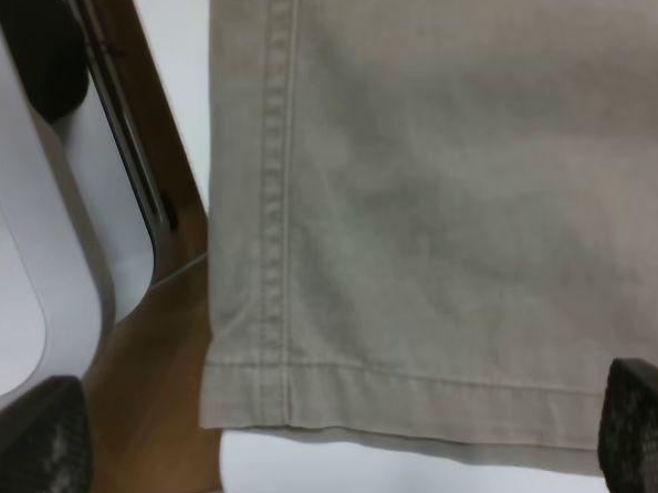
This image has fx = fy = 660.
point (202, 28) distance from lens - 8.0 inches
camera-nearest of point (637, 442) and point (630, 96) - point (637, 442)
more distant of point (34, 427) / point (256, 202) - point (256, 202)
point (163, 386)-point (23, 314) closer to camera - point (23, 314)
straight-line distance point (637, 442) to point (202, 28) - 6.4 inches
